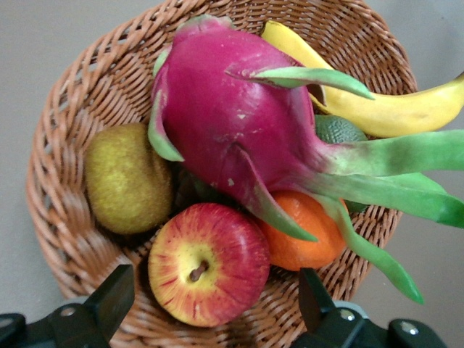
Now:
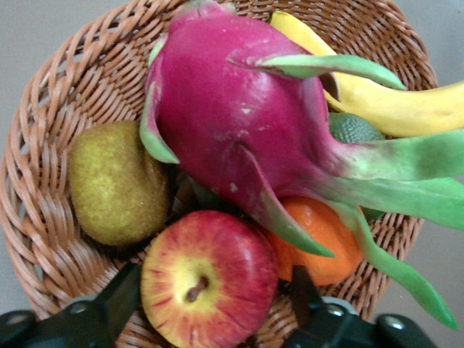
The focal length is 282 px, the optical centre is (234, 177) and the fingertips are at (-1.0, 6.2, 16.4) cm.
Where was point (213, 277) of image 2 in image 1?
[212, 260]
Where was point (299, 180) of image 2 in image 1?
[288, 176]
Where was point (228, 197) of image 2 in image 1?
[225, 191]
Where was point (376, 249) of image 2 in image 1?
[356, 237]
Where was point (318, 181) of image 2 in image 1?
[305, 177]
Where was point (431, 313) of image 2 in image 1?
[402, 291]
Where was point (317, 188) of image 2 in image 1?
[304, 183]
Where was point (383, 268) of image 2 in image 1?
[362, 253]
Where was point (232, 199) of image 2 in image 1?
[229, 193]
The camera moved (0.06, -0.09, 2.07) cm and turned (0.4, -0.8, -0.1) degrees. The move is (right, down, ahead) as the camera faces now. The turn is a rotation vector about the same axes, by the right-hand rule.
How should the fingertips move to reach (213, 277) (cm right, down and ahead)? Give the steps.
In image 1: (212, 260)
Lens distortion: small
Without the rotation = (212, 260) rotated by (-0.4, 0.8, 0.1) degrees = (216, 262)
Shift in y = 262 − 277 = -15 px
Pixels from centre = 262 − 177 = 85 px
Depth = (focal length × move down − pixels from centre × move ahead) ÷ shift = (282 × (-0.09) − 85 × 2.07) ÷ (-15) = (-25.38 − 175.95) ÷ (-15) = -201.33 ÷ (-15) = 13.4 cm
Right of the camera = (x − centre x) × depth ÷ focal length = (213 − 234) × 13.4 ÷ 282 = -1.0 cm
Down from the camera = (y − centre y) × depth ÷ focal length = (277 − 177) × 13.4 ÷ 282 = 4.8 cm
Offset = (right, down, depth) − fingertips = (-1.0, 4.8, 13.4) − (-1.0, 6.2, 16.4) = (0.0, -1.4, -3.0) cm
Would closing now pinch that exact spot? maybe
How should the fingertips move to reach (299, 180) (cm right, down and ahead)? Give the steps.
In image 1: (288, 176)
Lens distortion: small
Without the rotation = (288, 176) rotated by (-0.4, 0.8, 0.1) degrees = (292, 178)
Shift in x = 292 − 299 = -7 px, too small to triangulate
Depth ≈ 14.8 cm
Right of the camera = (x − centre x) × depth ÷ focal length = (299 − 234) × 14.8 ÷ 282 = 3.4 cm
Down from the camera = (y − centre y) × depth ÷ focal length = (180 − 177) × 14.8 ÷ 282 = 0.2 cm
Offset = (right, down, depth) − fingertips = (3.4, 0.2, 14.8) − (-1.0, 6.2, 16.4) = (4.4, -6.0, -1.6) cm
Would closing now pinch that exact spot? no
